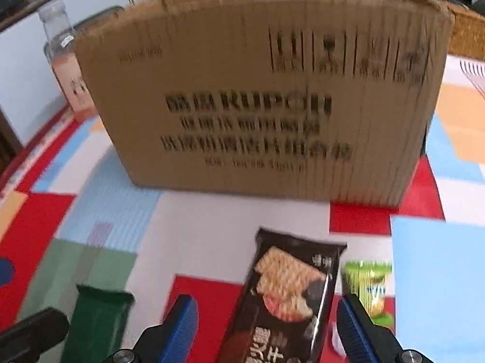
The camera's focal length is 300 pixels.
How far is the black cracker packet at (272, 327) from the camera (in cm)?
17.0
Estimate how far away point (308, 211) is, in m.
0.22
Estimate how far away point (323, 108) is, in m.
0.16
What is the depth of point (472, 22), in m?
0.36
